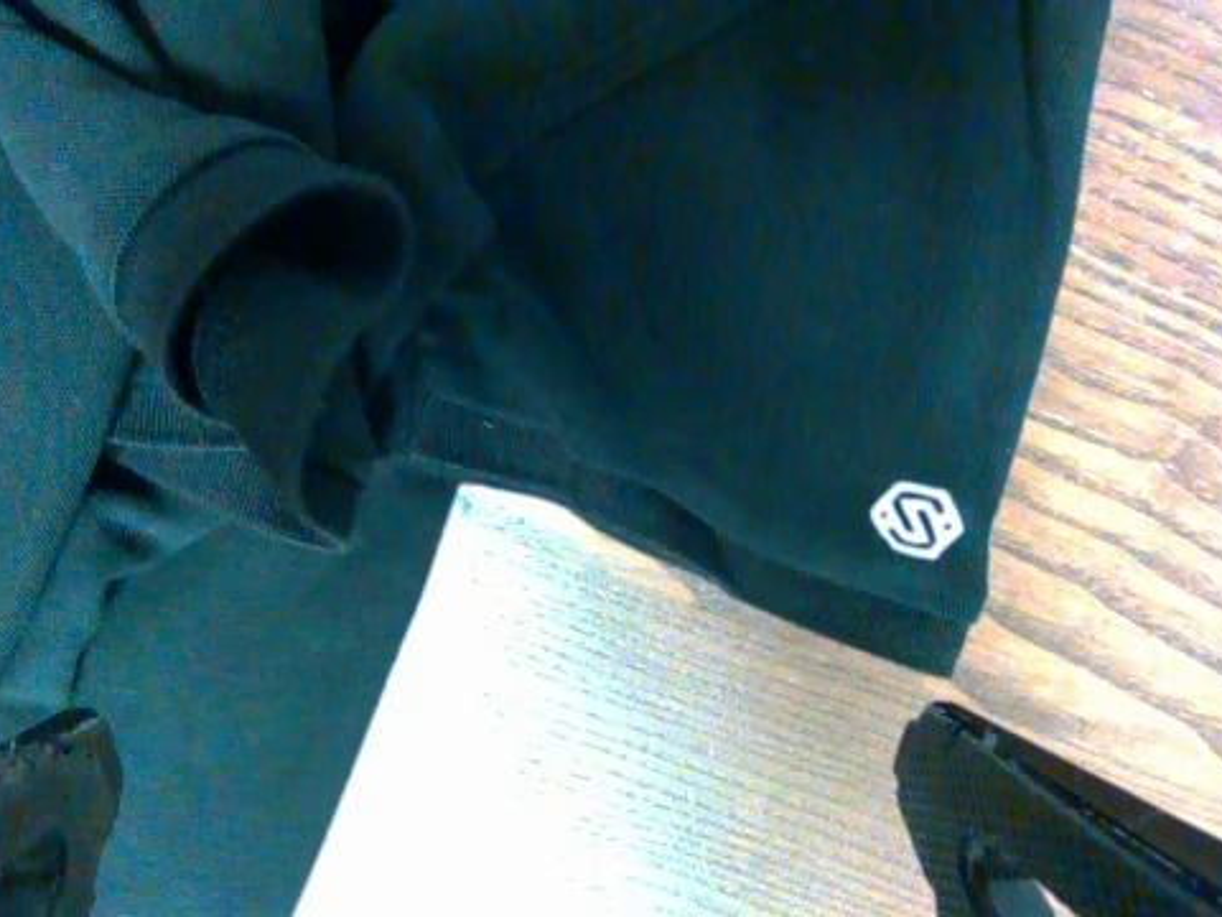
Can I get the width of the logo?
1.7 cm
How far into the scene is the logo, counting from the camera?
18.6 cm
what is distance of the black garment @ x=609, y=255 to the camera
17.5 cm
